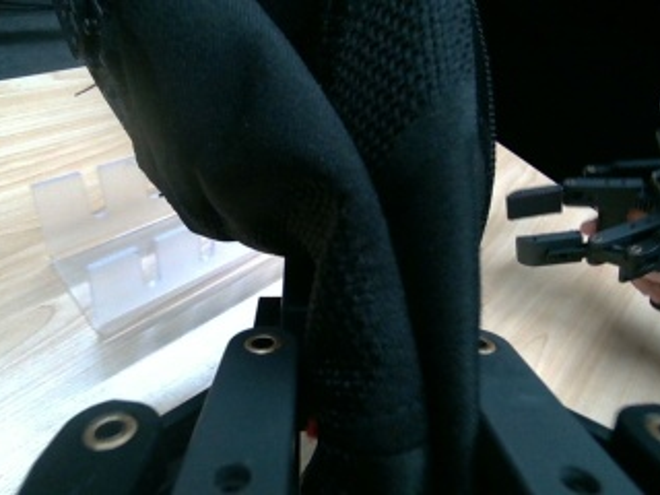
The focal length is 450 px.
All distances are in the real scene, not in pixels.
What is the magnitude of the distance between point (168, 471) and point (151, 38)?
63 millimetres

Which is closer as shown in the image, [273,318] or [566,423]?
[566,423]

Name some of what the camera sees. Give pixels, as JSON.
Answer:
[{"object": "clear plastic stand", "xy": [137, 252]}]

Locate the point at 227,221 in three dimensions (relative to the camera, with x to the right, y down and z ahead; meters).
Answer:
(-0.020, -0.005, 0.085)

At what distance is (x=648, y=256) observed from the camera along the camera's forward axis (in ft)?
0.971

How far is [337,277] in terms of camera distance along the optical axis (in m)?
0.065

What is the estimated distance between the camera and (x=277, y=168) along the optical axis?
0.068 m

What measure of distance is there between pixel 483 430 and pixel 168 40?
7.2 centimetres

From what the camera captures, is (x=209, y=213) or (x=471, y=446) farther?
(x=209, y=213)

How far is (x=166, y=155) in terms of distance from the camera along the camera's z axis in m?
0.079

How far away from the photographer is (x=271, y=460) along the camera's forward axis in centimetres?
5.3

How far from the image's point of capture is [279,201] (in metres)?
0.073

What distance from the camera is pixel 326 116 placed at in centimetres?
6.3

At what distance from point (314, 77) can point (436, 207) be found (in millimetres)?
27

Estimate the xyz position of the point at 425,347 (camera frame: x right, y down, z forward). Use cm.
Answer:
(1.4, 1.4, 6.6)

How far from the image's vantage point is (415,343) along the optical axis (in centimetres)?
6.7

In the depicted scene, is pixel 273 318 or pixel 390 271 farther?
pixel 273 318
